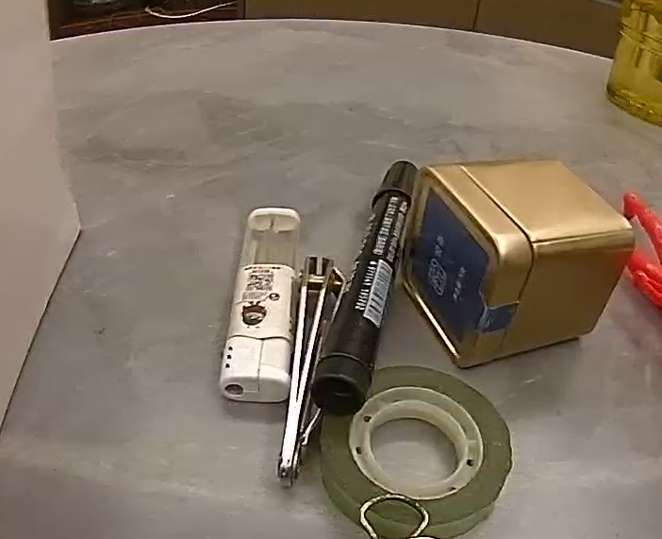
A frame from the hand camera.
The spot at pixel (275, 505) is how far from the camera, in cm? I'd say 13.1cm.
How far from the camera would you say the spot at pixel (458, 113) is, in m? Around 0.319m.
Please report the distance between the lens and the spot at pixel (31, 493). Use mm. 128mm or so.
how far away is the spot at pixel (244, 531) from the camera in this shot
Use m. The spot at pixel (244, 531) sits about 0.125m away.
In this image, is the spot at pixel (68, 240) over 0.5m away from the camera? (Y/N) N.
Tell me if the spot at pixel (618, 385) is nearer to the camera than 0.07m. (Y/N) N.
